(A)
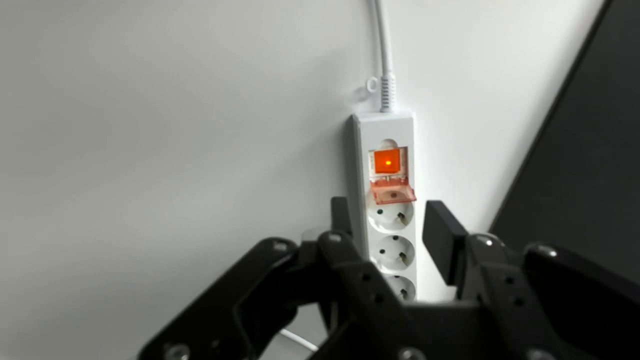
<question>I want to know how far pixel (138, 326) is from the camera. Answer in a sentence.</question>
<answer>In this image, the depth of pixel (138, 326) is roughly 0.411 m.</answer>
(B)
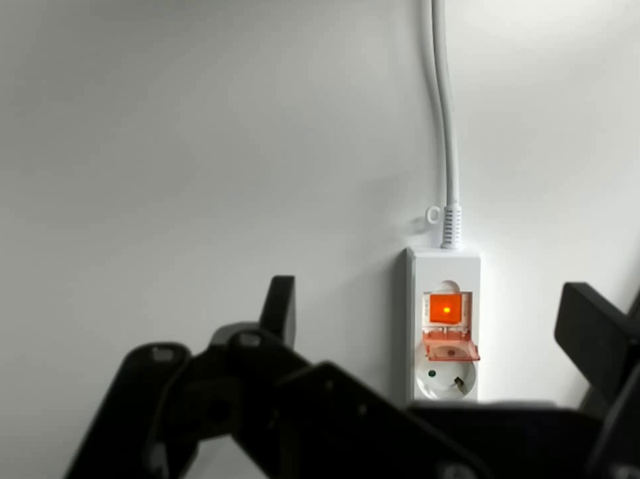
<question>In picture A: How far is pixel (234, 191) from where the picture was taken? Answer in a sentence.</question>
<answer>The camera is separated from pixel (234, 191) by 0.359 m.</answer>
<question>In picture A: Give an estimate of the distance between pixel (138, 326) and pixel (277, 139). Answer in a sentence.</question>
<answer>The distance of pixel (138, 326) from pixel (277, 139) is about 0.269 m.</answer>
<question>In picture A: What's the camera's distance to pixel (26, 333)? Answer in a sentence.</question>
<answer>In camera coordinates, pixel (26, 333) has a depth of 0.411 m.</answer>
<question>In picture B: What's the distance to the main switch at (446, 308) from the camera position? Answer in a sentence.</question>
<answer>The main switch at (446, 308) appears at a camera distance of 0.346 m.</answer>
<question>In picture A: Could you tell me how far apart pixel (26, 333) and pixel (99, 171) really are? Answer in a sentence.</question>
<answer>The straight-line distance between pixel (26, 333) and pixel (99, 171) is 0.225 m.</answer>
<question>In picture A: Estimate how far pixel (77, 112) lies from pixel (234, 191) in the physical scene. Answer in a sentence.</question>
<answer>Pixel (234, 191) and pixel (77, 112) sit about 0.154 m from each other.</answer>
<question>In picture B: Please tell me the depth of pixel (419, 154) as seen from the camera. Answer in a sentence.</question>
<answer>Pixel (419, 154) appears at a camera distance of 0.356 m.</answer>
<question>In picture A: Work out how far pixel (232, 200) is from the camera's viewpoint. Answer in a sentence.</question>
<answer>Pixel (232, 200) has a depth from the camera of 0.362 m.</answer>
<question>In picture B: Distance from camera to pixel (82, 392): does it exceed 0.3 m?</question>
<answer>yes</answer>
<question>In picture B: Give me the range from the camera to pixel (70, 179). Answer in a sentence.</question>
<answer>Relative to the camera, pixel (70, 179) sits at a depth of 0.378 m.</answer>
